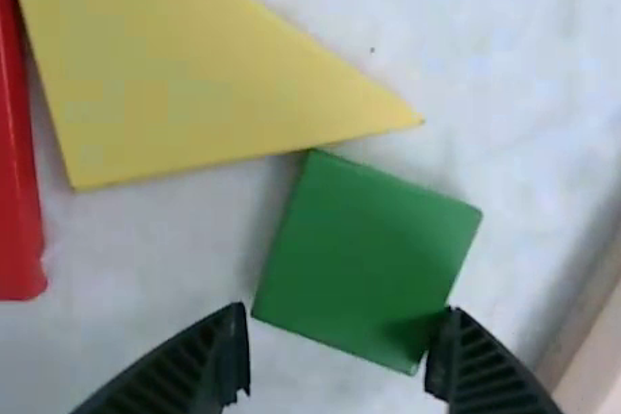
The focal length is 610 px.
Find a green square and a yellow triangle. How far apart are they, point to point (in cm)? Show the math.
Green square: at (371, 248), depth ≈ 12.5 cm
Yellow triangle: at (169, 69), depth ≈ 12.1 cm
Gap across the image ≈ 5.4 cm
Depth gap = 12.5 - 12.1 = 0.4 cm
Distance = sqrt(gap across the image^2 + depth gap^2) = sqrt(5.4^2 + 0.4^2) = 5.4 cm
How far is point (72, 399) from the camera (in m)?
0.145
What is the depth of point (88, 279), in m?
0.136
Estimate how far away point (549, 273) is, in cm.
12.8
